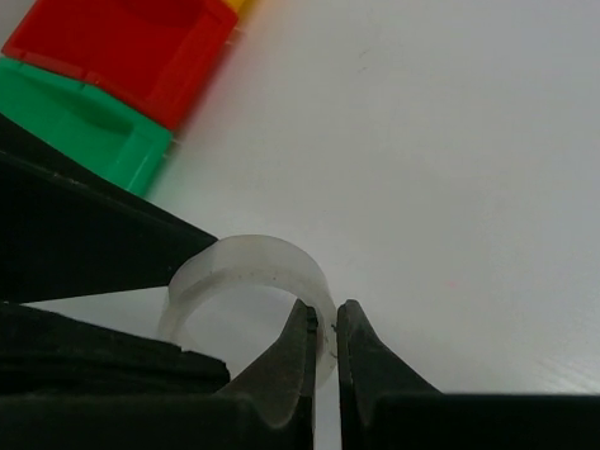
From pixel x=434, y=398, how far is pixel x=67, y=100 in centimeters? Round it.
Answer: About 49 cm.
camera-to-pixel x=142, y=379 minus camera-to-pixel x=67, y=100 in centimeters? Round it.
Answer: About -35 cm.
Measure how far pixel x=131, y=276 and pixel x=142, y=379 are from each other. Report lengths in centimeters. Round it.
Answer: About 5 cm.
